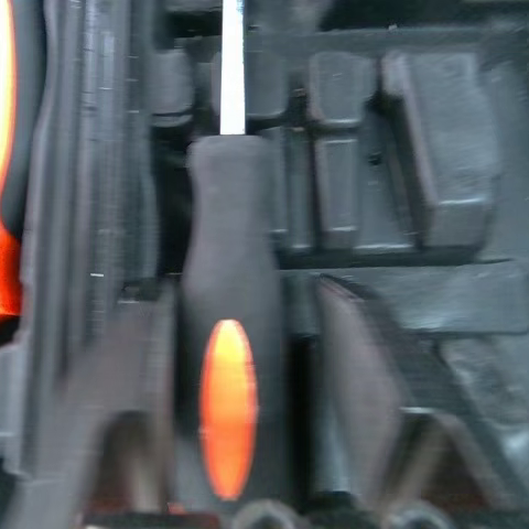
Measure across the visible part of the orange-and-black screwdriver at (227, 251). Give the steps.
True span ~ 10.0 cm
Opposite edges: (221, 56), (237, 504)
Apparent span = sqrt((237 - 221)**2 + (504 - 56)**2) = 448 px
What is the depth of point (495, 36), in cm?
12.4
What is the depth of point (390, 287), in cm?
10.7
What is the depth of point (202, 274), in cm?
8.4
